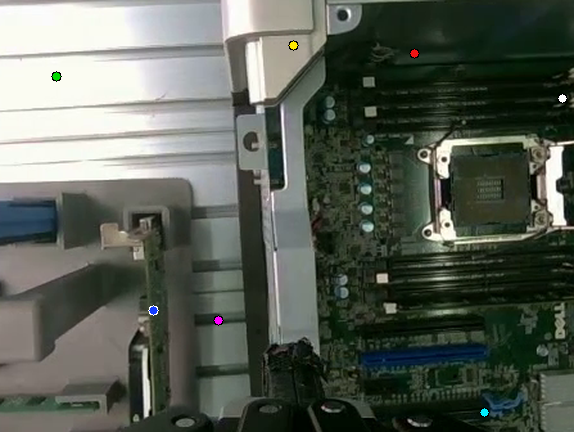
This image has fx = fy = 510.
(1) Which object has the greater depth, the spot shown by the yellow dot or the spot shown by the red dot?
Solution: the spot shown by the red dot
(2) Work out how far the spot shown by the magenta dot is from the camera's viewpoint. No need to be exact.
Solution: ~15 inches
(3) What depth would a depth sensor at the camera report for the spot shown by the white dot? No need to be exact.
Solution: ~14 inches
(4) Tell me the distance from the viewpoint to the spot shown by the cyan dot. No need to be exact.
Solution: ~15 inches
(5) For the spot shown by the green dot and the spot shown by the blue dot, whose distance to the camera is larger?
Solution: the spot shown by the green dot
